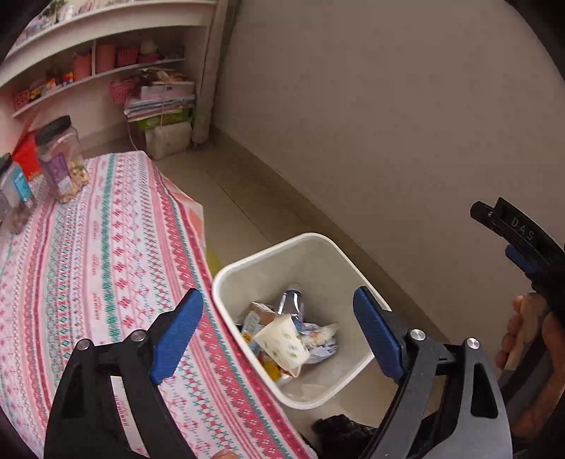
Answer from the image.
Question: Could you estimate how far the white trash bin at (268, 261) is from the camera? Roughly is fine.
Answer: ~0.35 metres.

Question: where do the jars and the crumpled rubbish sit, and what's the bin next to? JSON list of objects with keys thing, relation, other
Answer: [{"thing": "jars", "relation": "on", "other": "patterned tablecloth"}, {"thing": "crumpled rubbish", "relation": "in", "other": "white bin"}, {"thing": "white bin", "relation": "next to", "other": "table"}]

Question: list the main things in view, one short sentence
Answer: A patterned tablecloth, dark-lidded jars, a white bin with rubbish in it, shelves with assorted items, a stack of papers, a hand at the right edge and black and blue gripper parts.

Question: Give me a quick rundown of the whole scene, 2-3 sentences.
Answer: Indoor room with a table on the left under a pink, green and white patterned cloth, with clear dark-lidded jars on it. A white open bin with some rubbish in it is beside the table, near a plain pale wall. Shelves with assorted items are in the back left corner, and black and blue gripper parts show at the bottom and right edges.

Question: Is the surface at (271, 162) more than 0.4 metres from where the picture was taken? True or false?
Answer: True.

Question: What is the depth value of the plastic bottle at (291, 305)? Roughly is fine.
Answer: ~0.44 metres.

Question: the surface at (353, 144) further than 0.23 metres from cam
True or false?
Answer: True.

